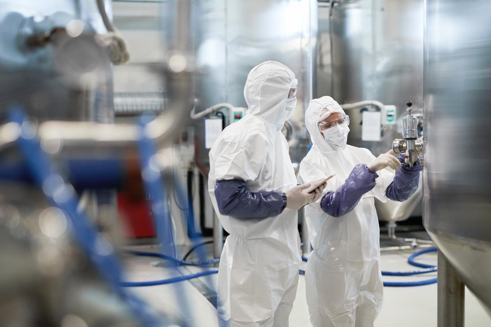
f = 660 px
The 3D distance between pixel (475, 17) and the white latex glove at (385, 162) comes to 90cm.
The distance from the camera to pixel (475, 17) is 281cm.
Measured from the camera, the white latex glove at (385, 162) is 341cm away.
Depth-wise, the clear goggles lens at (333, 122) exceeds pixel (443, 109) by 68cm.
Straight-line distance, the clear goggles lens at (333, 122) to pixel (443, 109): 79cm.
